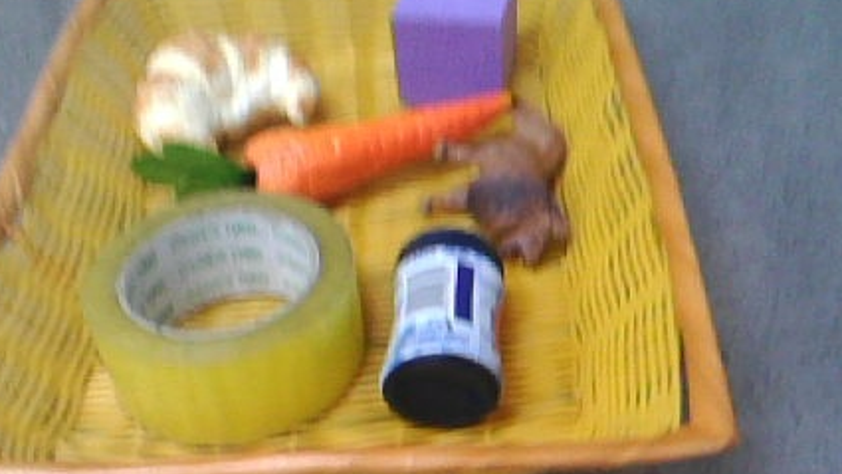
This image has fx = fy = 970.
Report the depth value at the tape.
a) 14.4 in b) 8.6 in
a
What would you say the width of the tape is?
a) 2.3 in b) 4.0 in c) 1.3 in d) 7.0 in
b
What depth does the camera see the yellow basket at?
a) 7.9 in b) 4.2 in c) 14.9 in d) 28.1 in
c
